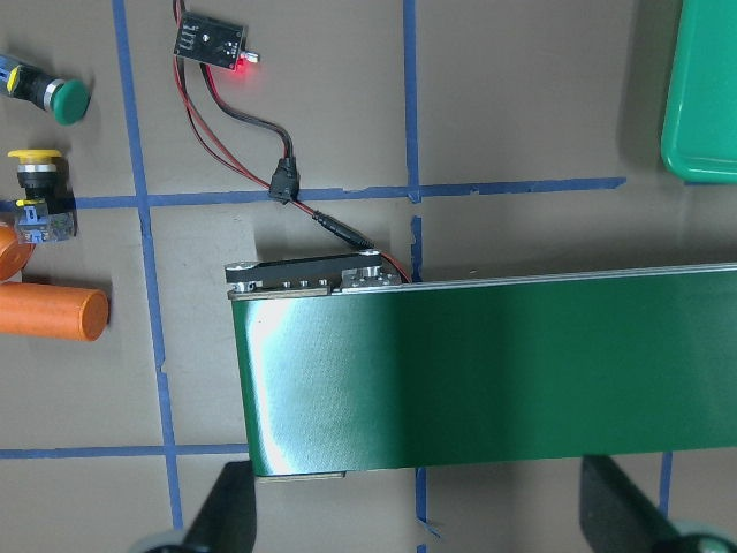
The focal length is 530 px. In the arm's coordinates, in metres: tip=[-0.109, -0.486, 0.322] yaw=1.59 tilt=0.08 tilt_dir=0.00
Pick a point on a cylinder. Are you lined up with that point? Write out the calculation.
Cylinder: at (35, 310)
Where the gripper would land: (388, 289)
Gap right in the image ≈ -0.304 m
Gap up in the image ≈ -0.023 m
Image right, in the arm's axes = (cos(yaw), sin(yaw)) = (cos(1.59), sin(1.59)) = (-0.019, 1.000)
Image up, in the arm's axes = (-sin(yaw), cos(yaw)) = (-1.000, -0.019)
Move = gap right * image right + gap up * image up = -0.304 * (-0.019, 1.000) + (-0.023) * (-1.000, -0.019) = (0.029, -0.304) m
Target = tip + move = (-0.109, -0.486) + (0.029, -0.304) = (-0.080, -0.790) m
Length of the move = sqrt(0.029^2 + (-0.304)^2) = 0.305 m
Lined up (within 0.02 m)? 0.305 >= 0.02, so no
